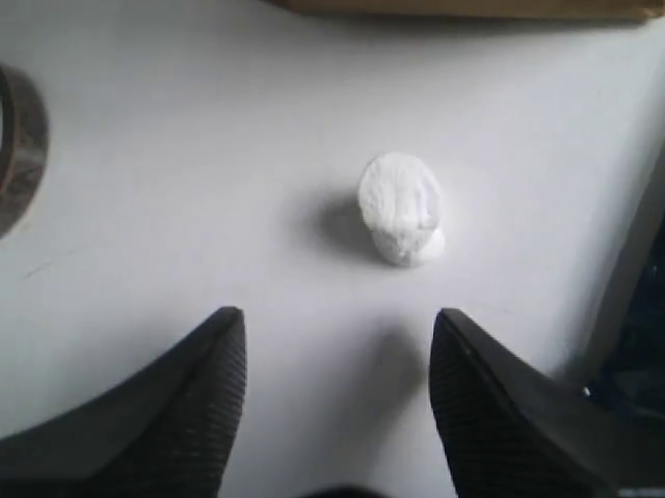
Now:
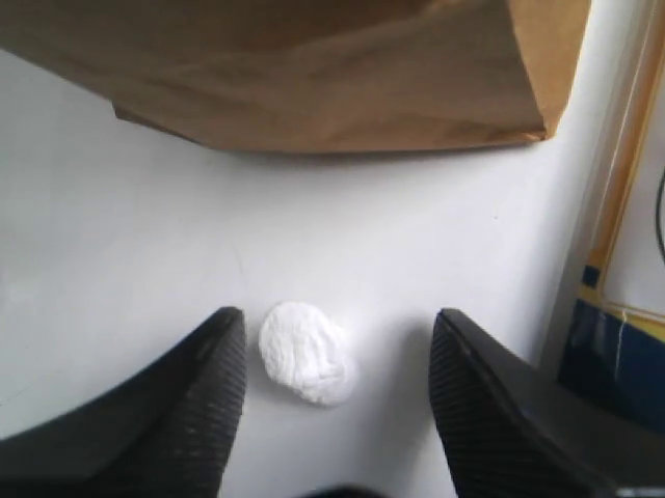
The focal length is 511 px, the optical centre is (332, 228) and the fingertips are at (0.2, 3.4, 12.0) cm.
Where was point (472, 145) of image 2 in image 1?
[586, 16]
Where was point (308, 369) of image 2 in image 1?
[408, 216]
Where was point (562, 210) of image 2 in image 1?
out of view
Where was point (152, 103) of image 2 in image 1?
out of view
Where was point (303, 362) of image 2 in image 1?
[404, 210]
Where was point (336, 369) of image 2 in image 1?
[435, 222]
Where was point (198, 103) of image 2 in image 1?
out of view
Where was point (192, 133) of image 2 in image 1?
out of view
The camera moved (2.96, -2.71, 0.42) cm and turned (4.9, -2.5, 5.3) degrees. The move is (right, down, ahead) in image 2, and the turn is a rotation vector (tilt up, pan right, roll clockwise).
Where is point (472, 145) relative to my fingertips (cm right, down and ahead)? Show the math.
Same point in image 1: (586, 16)
Lens distortion: small
With the camera's turn undone = (586, 16) rotated by (-4.9, 2.5, -5.3) degrees = (587, 39)
Disparity in x = 587 - 472 = 115 px
Pixels from centre = 587 - 332 = 255 px
Depth = (focal length · move right - pixels from centre · move ahead) / disparity = (511 · 2.96 - 255 · 0.42) / 115 = (1512.56 - 107.1) / 115 = 1405.46 / 115 = 12.2 cm
Right of the camera = (x - centre x) · depth / focal length = (472 - 332) · 12.2 / 511 = 3.3 cm
Down from the camera = (y - centre y) · depth / focal length = (145 - 228) · 12.2 / 511 = -2.0 cm
From the fingertips = (right, down, depth) - fingertips = (3.3, -2.0, 12.2) - (0.2, 3.4, 12.0) = (3.1, -5.4, 0.2) cm
Between the fingers? no
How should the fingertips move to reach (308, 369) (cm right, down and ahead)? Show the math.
Same point in image 1: (408, 216)
Lens distortion: small
With the camera's turn undone = (408, 216) rotated by (-4.9, 2.5, -5.3) degrees = (432, 252)
Disparity in x = 432 - 308 = 124 px
Pixels from centre = 432 - 332 = 100 px
Depth = (focal length · move right - pixels from centre · move ahead) / disparity = (511 · 2.96 - 100 · 0.42) / 124 = (1512.56 - 42) / 124 = 1470.56 / 124 = 11.9 cm
Right of the camera = (x - centre x) · depth / focal length = (308 - 332) · 11.9 / 511 = -0.6 cm
Down from the camera = (y - centre y) · depth / focal length = (369 - 228) · 11.9 / 511 = 3.3 cm
From the fingertips = (right, down, depth) - fingertips = (-0.6, 3.3, 11.9) - (0.2, 3.4, 12.0) = (-0.8, -0.1, -0.1) cm
Between the fingers? yes
